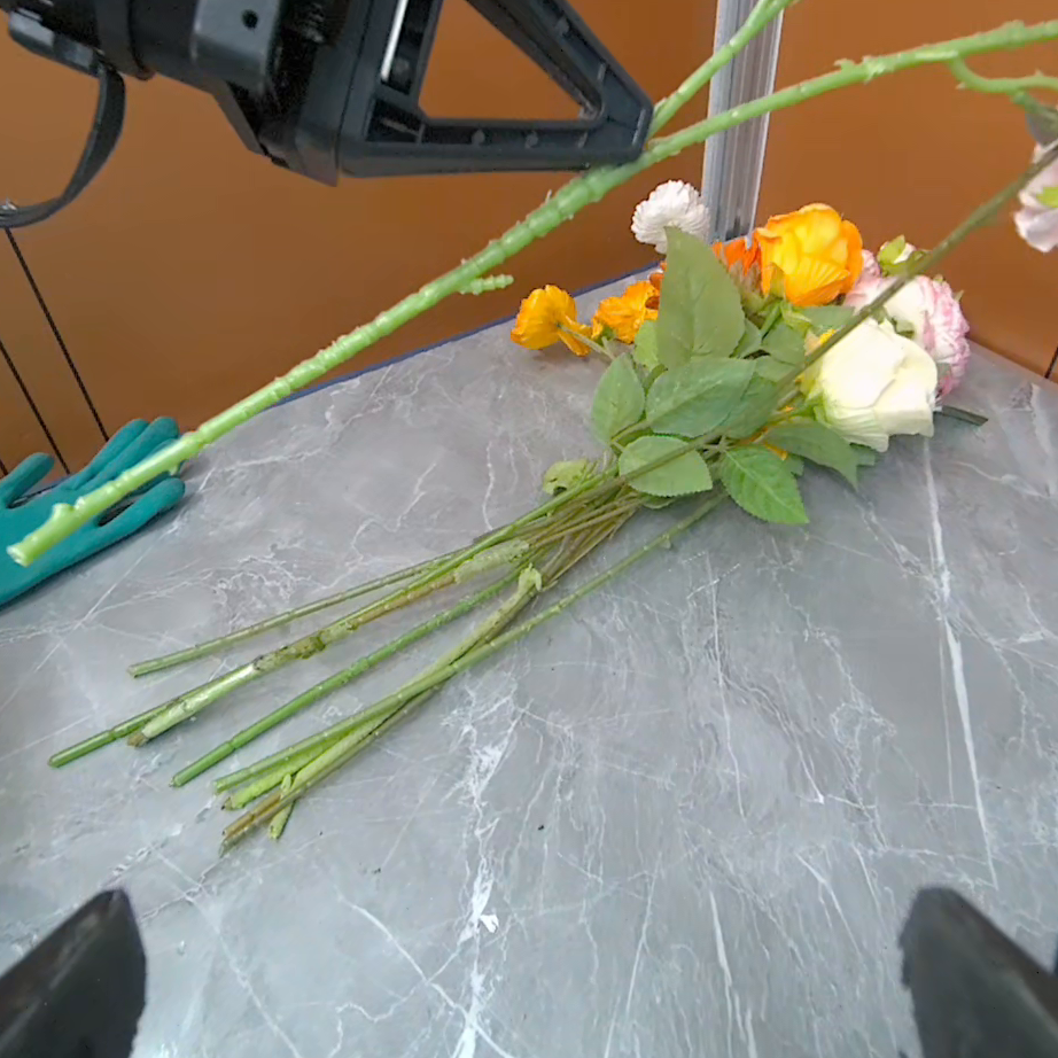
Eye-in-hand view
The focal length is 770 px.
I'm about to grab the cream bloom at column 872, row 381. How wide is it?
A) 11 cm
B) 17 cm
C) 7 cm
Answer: C
